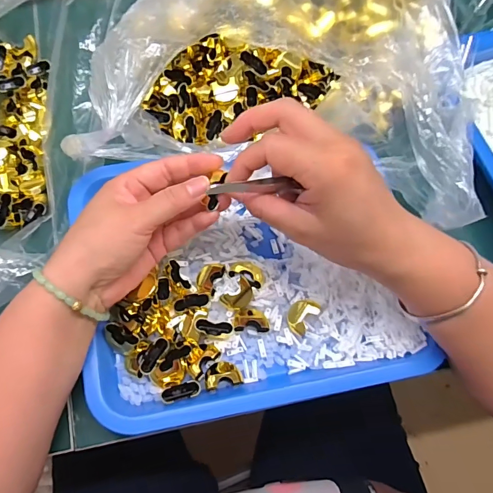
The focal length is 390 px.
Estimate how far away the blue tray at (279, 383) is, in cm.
33.8
